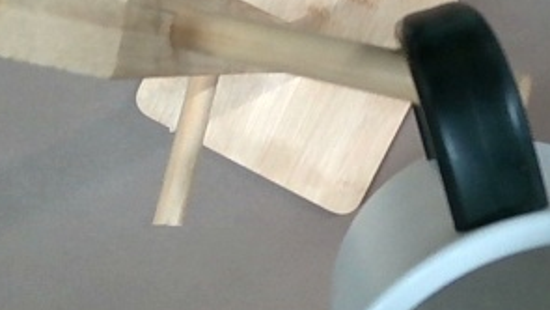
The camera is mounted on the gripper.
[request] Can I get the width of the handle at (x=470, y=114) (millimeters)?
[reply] About 17 millimeters
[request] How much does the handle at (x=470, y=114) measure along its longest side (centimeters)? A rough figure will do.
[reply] About 4 centimeters
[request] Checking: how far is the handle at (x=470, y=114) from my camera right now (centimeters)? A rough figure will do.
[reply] About 12 centimeters
